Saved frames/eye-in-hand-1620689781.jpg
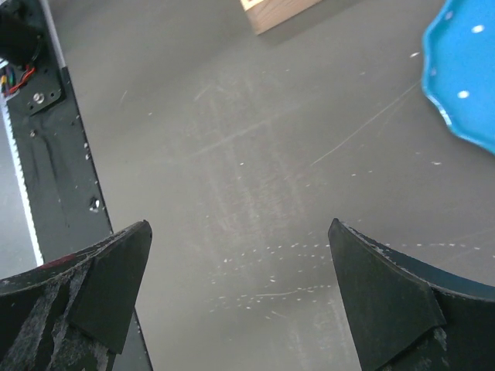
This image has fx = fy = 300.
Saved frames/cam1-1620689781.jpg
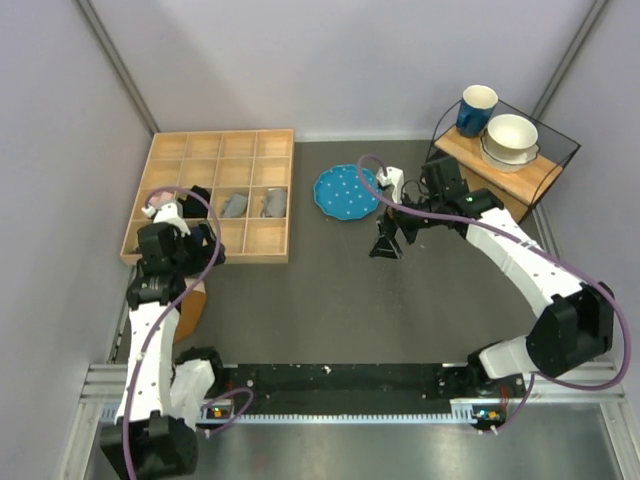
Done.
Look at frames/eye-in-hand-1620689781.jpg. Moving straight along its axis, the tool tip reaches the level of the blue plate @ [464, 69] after 0.187 metres.
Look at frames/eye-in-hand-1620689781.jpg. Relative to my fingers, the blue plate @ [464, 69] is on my right.
